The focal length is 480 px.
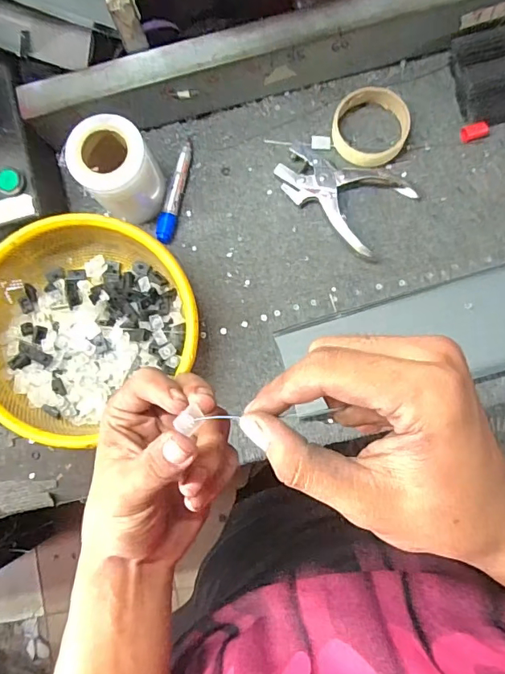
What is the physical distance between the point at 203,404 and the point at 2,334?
37.1 cm

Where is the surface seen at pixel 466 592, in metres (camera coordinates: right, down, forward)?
(0.137, 0.163, 0.307)

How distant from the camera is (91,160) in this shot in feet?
1.576

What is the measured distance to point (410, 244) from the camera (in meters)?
0.551

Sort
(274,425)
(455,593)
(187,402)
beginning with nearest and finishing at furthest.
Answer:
(274,425) → (187,402) → (455,593)

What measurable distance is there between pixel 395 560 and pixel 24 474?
16.41 inches

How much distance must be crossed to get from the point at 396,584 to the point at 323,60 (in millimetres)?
513

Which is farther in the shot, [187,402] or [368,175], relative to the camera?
[368,175]

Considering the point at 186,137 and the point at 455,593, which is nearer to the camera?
the point at 455,593

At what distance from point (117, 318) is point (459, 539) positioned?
408mm

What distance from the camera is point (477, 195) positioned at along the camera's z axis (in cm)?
55.1

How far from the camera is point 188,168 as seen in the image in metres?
0.571

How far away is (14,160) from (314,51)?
341 mm

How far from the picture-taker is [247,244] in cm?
56.4

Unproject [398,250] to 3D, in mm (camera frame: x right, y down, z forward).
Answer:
(168, -99, 552)

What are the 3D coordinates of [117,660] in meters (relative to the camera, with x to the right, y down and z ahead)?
(-0.082, 0.197, 0.292)

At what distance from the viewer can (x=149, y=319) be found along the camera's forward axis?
1.719ft

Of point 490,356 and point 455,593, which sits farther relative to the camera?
point 490,356

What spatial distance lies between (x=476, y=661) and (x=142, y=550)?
0.620 feet

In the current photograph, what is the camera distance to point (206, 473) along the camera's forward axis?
0.267m

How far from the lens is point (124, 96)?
20.38 inches

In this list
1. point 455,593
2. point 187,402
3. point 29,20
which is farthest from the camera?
point 29,20

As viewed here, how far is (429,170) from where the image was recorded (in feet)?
1.825
